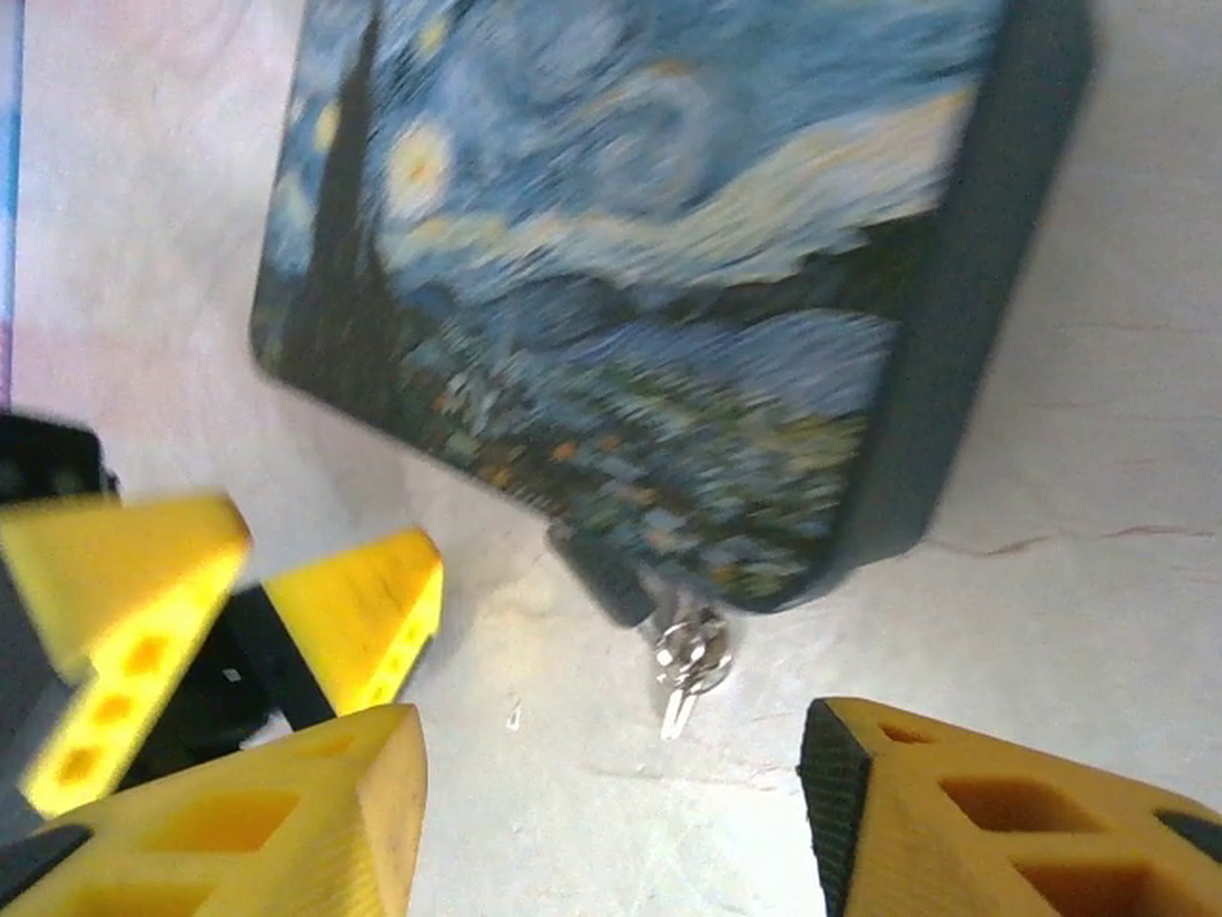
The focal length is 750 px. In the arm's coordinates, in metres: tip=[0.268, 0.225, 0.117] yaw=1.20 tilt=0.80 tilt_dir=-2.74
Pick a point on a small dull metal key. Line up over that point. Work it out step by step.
Small dull metal key: at (694, 648)
Where the gripper would land: (872, 634)
Gap right in the image ~ -0.050 m
Gap up in the image ~ -0.008 m
Image right, in the arm's axes = (cos(yaw), sin(yaw)) = (cos(1.20), sin(1.20)) = (0.362, 0.932)
Image up, in the arm's axes = (-sin(yaw), cos(yaw)) = (-0.932, 0.362)
Move = gap right * image right + gap up * image up = -0.050 * (0.362, 0.932) + (-0.008) * (-0.932, 0.362) = (-0.011, -0.049) m
New position = tip + move = (0.268, 0.225) + (-0.011, -0.049) = (0.257, 0.176) m
Length of the move = sqrt((-0.011)**2 + (-0.049)**2) = 0.050 m
Lined up before the move (within 0.02 m)? 0.050 >= 0.02, so no
